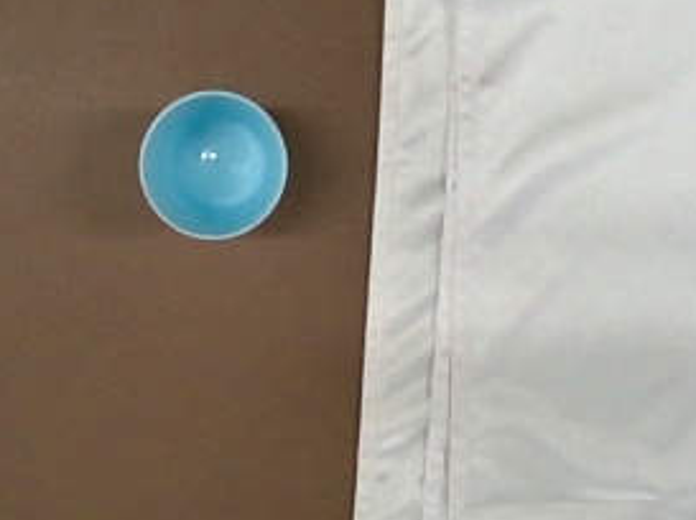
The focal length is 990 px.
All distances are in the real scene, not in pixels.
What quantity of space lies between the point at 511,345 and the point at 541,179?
102 millimetres

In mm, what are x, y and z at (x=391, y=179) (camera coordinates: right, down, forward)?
(25, -48, 595)

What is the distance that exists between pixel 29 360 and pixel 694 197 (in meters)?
0.416

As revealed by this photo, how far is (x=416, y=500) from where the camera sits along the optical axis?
61.7 centimetres

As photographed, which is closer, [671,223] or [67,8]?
[67,8]

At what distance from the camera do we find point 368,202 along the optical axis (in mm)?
598

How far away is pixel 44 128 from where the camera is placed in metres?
0.578

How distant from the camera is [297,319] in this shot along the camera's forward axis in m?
0.602

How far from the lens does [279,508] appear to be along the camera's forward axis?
612 millimetres

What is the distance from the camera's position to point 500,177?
600 millimetres

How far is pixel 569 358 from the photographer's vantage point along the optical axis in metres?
0.615

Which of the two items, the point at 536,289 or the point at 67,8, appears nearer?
the point at 67,8

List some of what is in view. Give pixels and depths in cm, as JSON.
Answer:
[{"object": "cup", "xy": [212, 166], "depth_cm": 58.6}]

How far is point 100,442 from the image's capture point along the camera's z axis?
1.967 feet

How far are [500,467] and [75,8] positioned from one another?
379 mm

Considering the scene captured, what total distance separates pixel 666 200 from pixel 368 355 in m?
0.204

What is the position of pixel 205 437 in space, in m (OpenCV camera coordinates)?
(-0.088, 0.108, 0.604)
